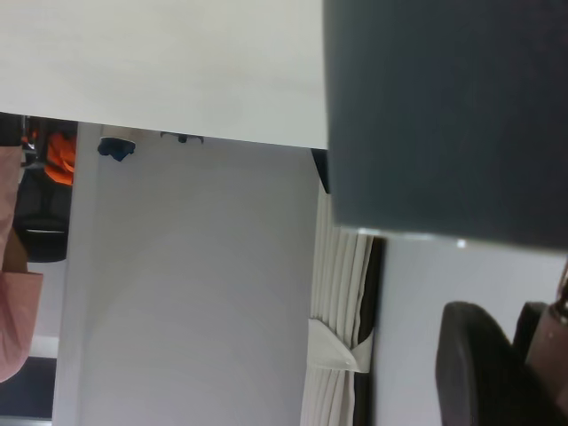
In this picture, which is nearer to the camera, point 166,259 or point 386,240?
point 386,240

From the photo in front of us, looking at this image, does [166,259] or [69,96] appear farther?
[166,259]

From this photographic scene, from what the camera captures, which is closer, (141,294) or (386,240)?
(386,240)

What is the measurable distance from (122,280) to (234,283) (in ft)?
0.92

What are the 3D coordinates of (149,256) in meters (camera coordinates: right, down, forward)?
(-0.356, 0.095, 1.384)

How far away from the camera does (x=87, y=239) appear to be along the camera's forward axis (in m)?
1.38

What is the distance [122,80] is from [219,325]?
3.384ft

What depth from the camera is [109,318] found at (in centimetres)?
136.9

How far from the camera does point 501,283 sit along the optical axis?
67.2 centimetres

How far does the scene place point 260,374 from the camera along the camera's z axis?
1.38 meters

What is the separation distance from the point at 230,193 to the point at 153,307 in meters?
0.35

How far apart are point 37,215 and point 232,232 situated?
1733 millimetres

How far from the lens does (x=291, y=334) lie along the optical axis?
1386 mm

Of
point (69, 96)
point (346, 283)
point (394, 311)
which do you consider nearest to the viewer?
point (69, 96)

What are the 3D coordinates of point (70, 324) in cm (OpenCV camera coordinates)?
(-54.4, 26.1, 136.2)

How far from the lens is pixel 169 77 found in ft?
1.31

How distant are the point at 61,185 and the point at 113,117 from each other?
7.785 ft

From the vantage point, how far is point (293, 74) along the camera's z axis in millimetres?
359

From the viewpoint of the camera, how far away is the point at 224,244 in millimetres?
1395

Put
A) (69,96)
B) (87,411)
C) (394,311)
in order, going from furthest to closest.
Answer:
(87,411) → (394,311) → (69,96)

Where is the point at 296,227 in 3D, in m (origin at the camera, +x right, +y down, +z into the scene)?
(0.018, 0.021, 1.403)

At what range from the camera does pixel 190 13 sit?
273 mm

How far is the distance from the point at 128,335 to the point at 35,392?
52.50 inches
